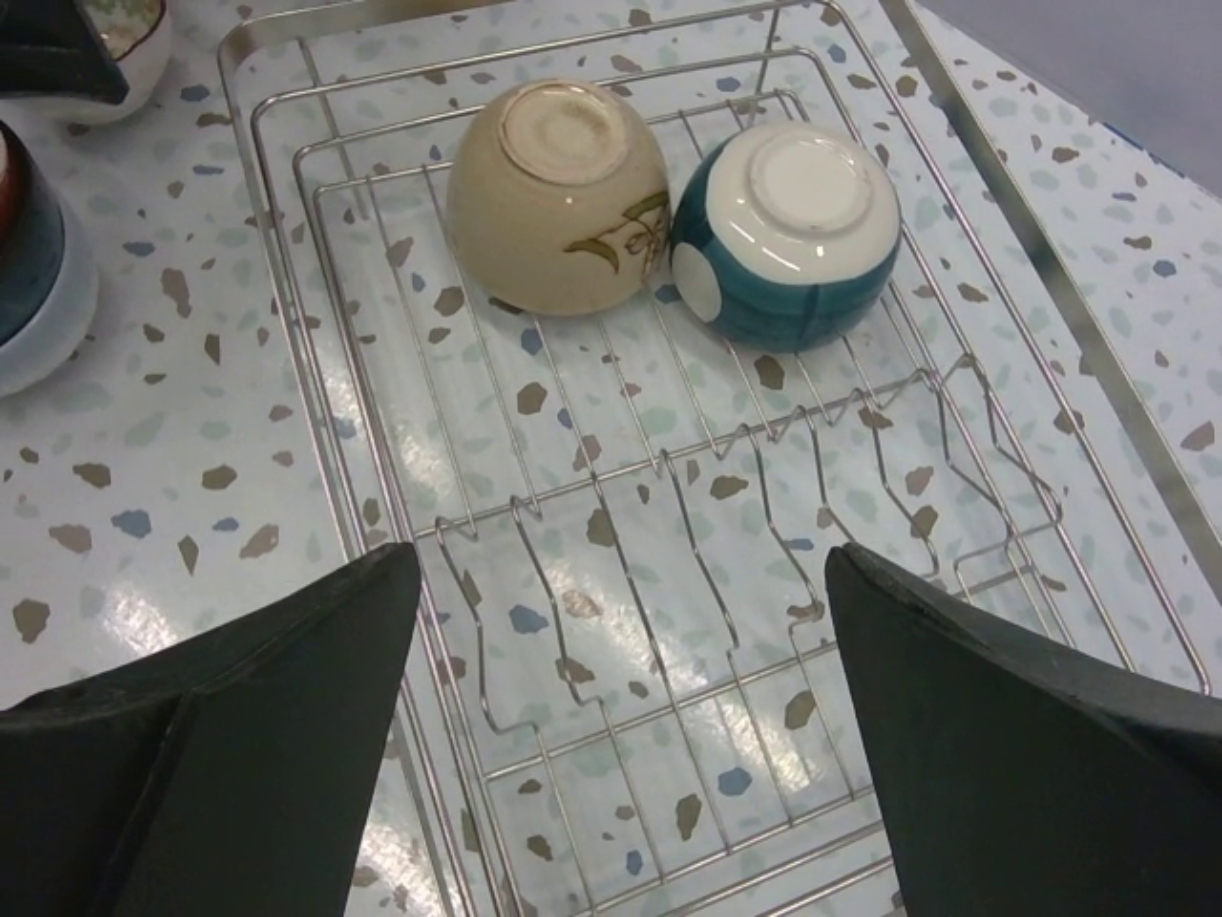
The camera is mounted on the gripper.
- Let's figure out how wide the tan bowl at x=558, y=191 is. Roughly is fine. Say it as you would aloud.
- Four inches
- Tell me the distance from the camera to the teal-and-white bowl at x=787, y=230. Roughly is fine. Say it as you would aloud.
- Thirteen inches
